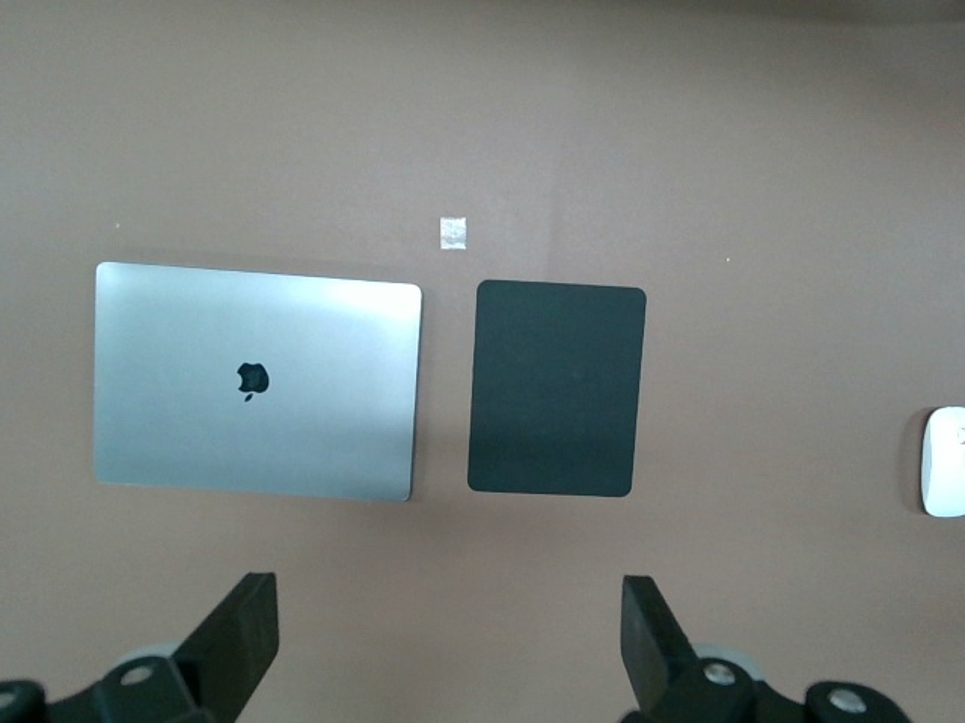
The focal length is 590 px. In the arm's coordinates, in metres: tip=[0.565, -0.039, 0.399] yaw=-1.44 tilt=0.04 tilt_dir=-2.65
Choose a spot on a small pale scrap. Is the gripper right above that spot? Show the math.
Small pale scrap: at (450, 226)
Going straight down, the gripper lands at: (471, 381)
Gap right in the picture ≈ -0.017 m
Gap up in the picture ≈ 0.148 m
Picture right, in the arm's axes = (cos(yaw), sin(yaw)) = (cos(-1.44), sin(-1.44)) = (0.130, -0.991)
Picture up, in the arm's axes = (-sin(yaw), cos(yaw)) = (0.991, 0.130)
Move = gap right × picture right + gap up × picture up = -0.017 × (0.130, -0.991) + 0.148 × (0.991, 0.130) = (0.144, 0.036) m
Target = tip + move = (0.565, -0.039) + (0.144, 0.036) = (0.709, -0.003) m
Length of the move = √(0.144² + 0.036²) = 0.148 m
Lined up (within 0.02 m)? 0.148 ≥ 0.02, so no
